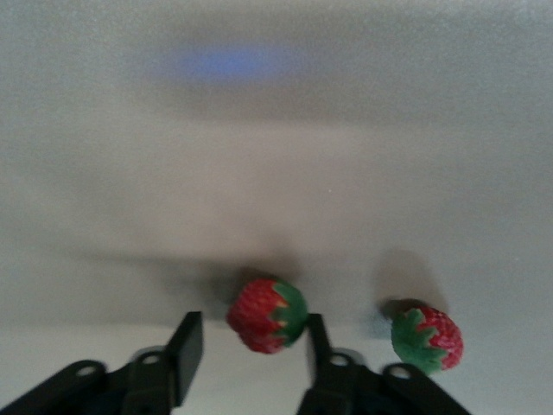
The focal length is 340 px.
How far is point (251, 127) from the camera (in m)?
0.117
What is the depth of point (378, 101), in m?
0.115
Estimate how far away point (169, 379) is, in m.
0.112
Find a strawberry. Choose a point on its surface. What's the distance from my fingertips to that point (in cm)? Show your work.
Where the fingertips would meet: pixel (256, 330), depth ≈ 16.4 cm
Strawberry: pixel (268, 316), depth ≈ 13.4 cm
Forward = object depth − fingertip depth = 13.4 − 16.4 = -3.0 cm
Right of the fingertips ≈ 0.7 cm
Down from the fingertips ≈ -1.7 cm
Total distance = √(forward² + right² + down²) = √((-3.0)² + 0.7² + (-1.7)²) = 3.5 cm
